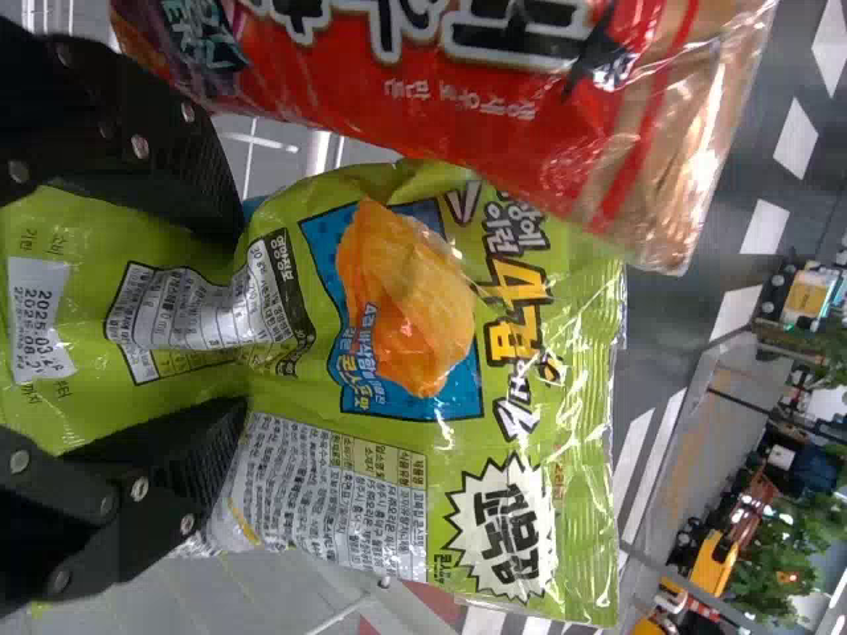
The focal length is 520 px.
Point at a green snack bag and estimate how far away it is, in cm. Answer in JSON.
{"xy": [418, 330], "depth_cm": 12.7}
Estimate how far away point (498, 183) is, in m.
0.136
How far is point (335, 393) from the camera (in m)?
0.138
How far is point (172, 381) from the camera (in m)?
0.159
